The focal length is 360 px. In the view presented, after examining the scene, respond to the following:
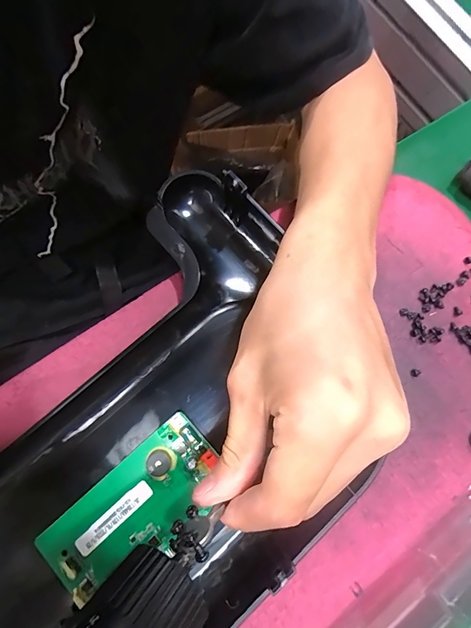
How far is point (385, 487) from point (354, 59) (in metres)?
0.295

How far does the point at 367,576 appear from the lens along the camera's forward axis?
8.43 inches

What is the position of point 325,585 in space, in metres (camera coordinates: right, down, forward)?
(0.053, 0.161, 0.213)

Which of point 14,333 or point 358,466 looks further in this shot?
point 14,333

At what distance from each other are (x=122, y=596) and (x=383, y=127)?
27.4 centimetres

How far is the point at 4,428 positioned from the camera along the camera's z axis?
0.729ft

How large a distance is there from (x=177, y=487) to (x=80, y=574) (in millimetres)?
68

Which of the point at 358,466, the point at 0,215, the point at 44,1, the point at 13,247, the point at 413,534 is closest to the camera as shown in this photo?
the point at 358,466

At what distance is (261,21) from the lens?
0.749 ft

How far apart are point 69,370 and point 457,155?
0.336 m

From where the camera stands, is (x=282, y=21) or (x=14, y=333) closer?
(x=282, y=21)

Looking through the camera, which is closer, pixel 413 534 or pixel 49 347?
pixel 413 534

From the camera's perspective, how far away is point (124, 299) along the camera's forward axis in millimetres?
430

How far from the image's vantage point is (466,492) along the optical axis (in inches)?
8.91

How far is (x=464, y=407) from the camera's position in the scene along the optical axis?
238mm

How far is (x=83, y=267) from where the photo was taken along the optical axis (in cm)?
40.5

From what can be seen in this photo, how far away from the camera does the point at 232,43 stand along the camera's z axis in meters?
0.240

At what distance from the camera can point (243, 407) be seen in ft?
0.500

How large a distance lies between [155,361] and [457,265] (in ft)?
0.734

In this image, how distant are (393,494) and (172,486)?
0.451 ft

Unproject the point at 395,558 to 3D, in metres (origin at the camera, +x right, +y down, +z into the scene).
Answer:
(0.097, 0.147, 0.216)

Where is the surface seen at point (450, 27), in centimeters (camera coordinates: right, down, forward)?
(19.3, -25.8, 32.3)

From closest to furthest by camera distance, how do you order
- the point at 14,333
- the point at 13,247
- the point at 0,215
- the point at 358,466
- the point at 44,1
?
the point at 358,466, the point at 44,1, the point at 0,215, the point at 13,247, the point at 14,333
